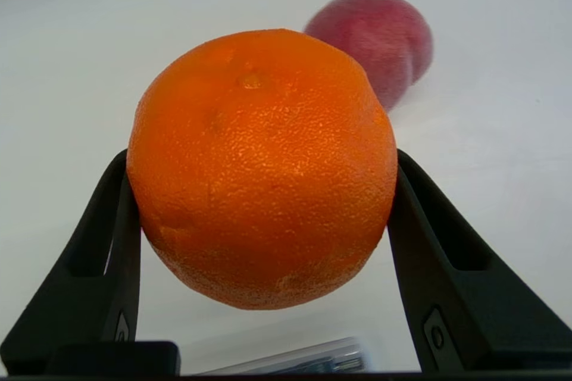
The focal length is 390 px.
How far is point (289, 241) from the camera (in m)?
0.081
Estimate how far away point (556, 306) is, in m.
0.222
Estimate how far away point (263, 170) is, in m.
0.078
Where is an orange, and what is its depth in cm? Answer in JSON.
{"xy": [261, 168], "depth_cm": 7.8}
